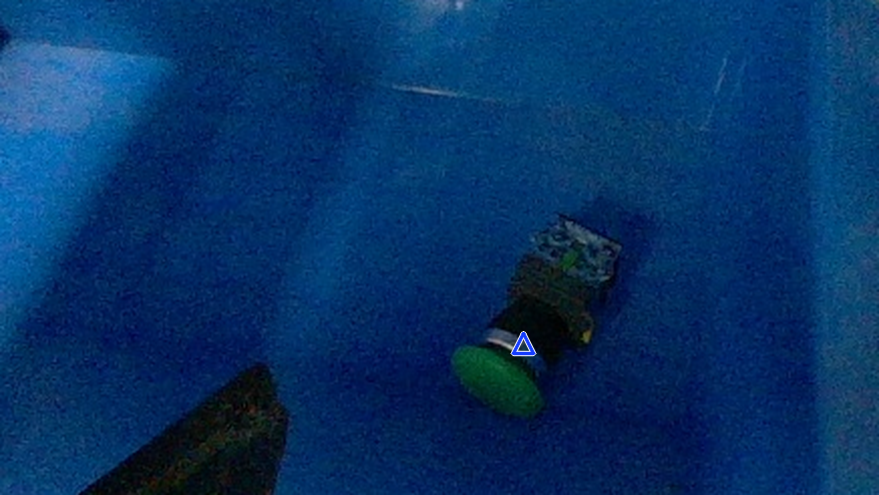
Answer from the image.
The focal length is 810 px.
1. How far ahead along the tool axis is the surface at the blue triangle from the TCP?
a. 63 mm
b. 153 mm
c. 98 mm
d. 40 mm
b
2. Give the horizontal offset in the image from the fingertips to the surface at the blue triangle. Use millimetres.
17 mm left.
